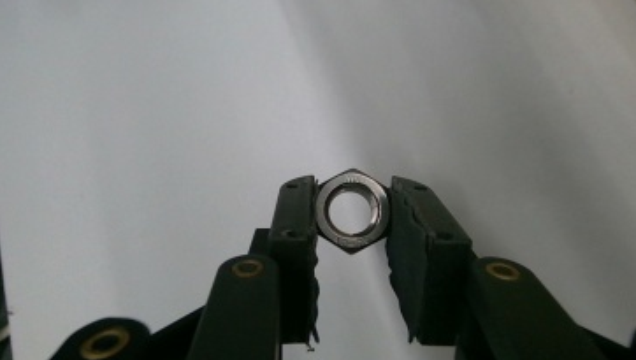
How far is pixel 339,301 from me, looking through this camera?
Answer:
14.5 centimetres
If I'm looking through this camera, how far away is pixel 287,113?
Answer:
16.8 centimetres
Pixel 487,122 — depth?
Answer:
15.2 centimetres
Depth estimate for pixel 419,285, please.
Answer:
8.0 centimetres
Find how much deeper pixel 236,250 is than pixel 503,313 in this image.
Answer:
9.6 centimetres
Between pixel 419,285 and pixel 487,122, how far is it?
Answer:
9.7 centimetres
